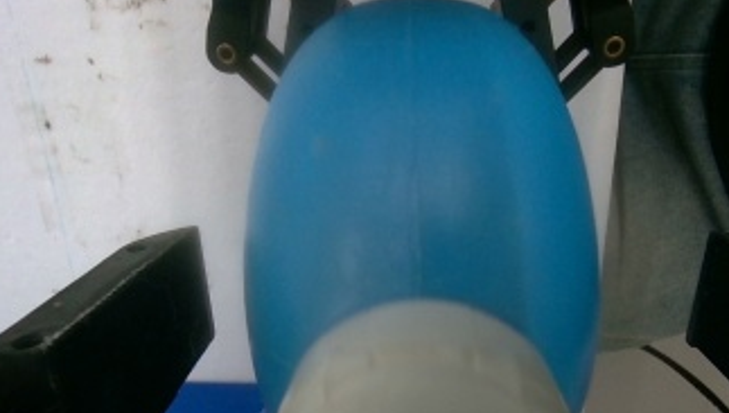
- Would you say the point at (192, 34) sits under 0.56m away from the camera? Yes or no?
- Yes
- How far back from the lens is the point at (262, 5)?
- Approximately 130mm.
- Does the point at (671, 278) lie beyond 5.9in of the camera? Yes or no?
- Yes
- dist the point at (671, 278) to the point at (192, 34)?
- They're about 352mm apart.
